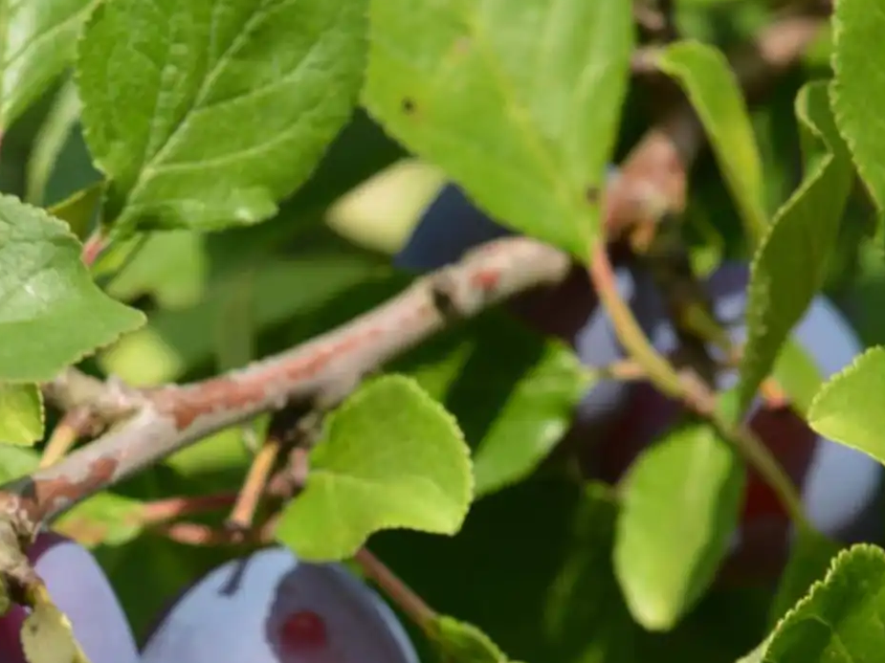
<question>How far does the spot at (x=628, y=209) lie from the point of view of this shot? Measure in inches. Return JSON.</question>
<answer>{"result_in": 17.9}</answer>
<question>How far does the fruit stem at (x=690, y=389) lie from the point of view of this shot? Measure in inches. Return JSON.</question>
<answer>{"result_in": 17.2}</answer>
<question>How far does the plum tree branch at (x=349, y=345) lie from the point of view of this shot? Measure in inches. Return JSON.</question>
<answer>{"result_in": 15.9}</answer>
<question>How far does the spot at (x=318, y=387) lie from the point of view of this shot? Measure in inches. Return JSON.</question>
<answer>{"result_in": 15.6}</answer>
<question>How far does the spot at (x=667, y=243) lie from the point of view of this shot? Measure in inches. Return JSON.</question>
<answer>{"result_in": 18.0}</answer>
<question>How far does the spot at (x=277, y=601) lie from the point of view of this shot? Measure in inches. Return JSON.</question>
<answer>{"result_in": 15.1}</answer>
